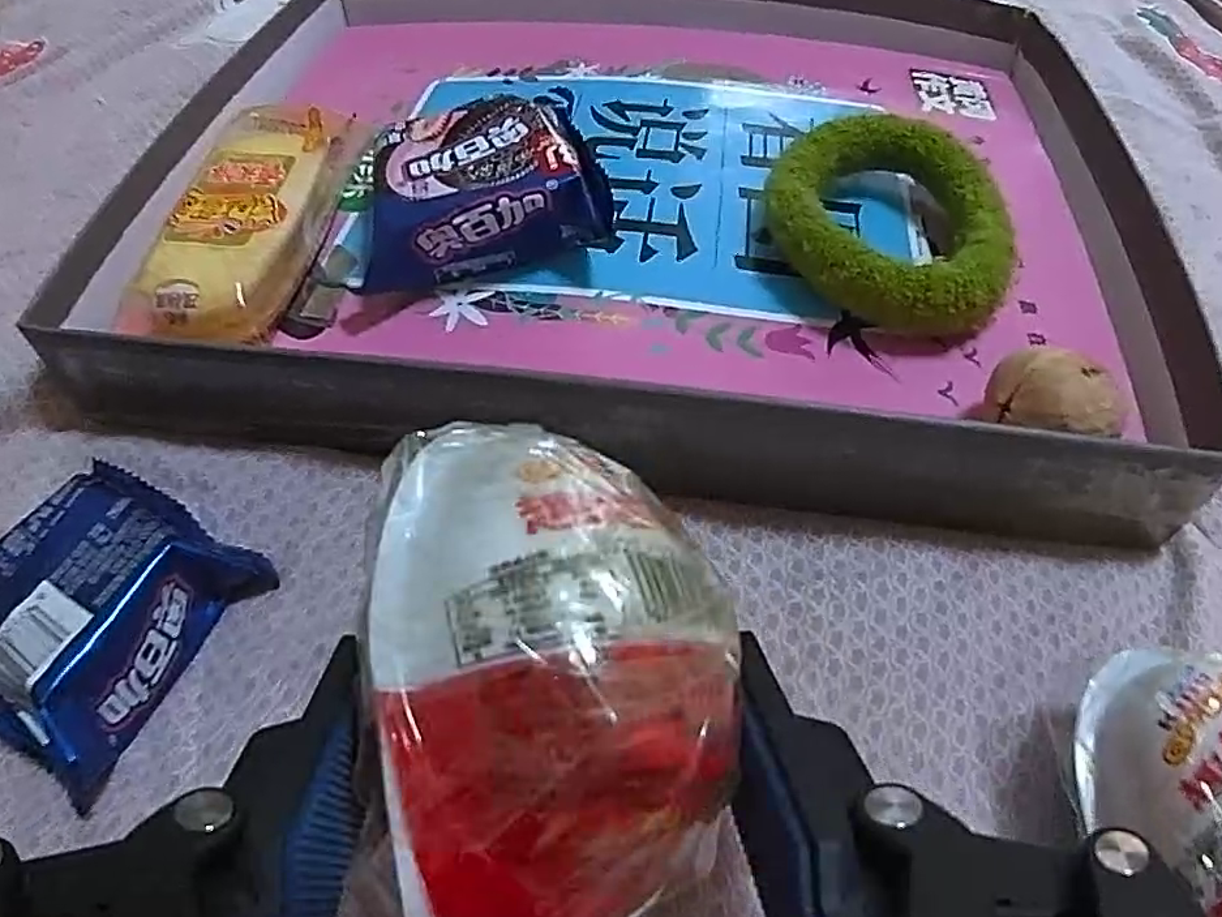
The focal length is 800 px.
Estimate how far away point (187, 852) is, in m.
0.068
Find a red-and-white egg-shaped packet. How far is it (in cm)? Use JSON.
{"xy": [547, 699], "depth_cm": 8.0}
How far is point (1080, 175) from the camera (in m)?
0.210
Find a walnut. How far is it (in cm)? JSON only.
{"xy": [1055, 393], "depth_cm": 13.9}
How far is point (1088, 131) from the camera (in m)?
0.208
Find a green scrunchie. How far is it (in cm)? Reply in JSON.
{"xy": [899, 230], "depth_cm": 20.8}
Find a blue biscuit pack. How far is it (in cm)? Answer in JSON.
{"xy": [488, 191], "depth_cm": 19.1}
